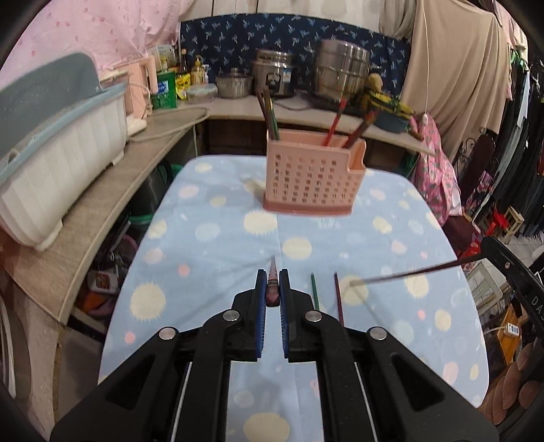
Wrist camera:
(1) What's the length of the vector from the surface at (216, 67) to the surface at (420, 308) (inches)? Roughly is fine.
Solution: Close to 59 inches.
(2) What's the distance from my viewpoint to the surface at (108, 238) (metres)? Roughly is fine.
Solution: Estimated at 0.53 metres.
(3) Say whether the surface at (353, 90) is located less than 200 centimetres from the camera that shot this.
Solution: yes
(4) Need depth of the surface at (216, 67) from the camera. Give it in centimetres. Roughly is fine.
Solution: About 104 centimetres from the camera.
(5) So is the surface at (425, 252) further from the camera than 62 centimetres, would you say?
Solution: no
